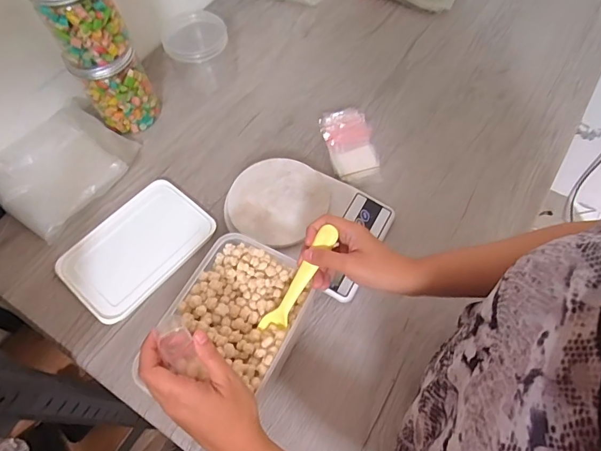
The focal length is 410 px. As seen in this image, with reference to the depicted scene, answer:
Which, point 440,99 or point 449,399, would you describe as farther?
point 440,99

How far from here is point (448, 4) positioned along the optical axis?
767mm

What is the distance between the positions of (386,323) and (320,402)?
0.121 meters

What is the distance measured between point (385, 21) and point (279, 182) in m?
0.431

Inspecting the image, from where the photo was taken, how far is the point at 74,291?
54.2 cm

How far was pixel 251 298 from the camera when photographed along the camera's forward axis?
453 mm

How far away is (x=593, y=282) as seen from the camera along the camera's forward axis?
8.64 inches

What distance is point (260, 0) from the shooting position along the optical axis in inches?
32.25

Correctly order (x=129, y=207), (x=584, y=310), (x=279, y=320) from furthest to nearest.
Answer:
(x=129, y=207) → (x=279, y=320) → (x=584, y=310)

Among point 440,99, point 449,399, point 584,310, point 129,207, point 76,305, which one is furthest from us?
point 440,99

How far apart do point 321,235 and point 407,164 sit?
25.6 centimetres

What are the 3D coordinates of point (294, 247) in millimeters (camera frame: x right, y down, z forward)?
(-8, 28, 530)

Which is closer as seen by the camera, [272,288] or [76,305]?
[272,288]

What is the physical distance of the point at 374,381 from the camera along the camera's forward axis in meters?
0.483

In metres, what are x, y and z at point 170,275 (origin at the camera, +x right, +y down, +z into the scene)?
(-0.170, 0.065, 0.549)

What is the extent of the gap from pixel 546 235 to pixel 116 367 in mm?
503

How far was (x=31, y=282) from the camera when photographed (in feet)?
1.847

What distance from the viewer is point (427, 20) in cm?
77.4

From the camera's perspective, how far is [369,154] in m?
0.613

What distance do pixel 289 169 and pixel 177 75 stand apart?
292mm

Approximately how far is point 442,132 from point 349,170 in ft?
0.576

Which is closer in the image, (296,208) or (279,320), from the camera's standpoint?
(279,320)

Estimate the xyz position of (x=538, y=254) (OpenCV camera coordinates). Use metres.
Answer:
(0.155, 0.019, 0.265)
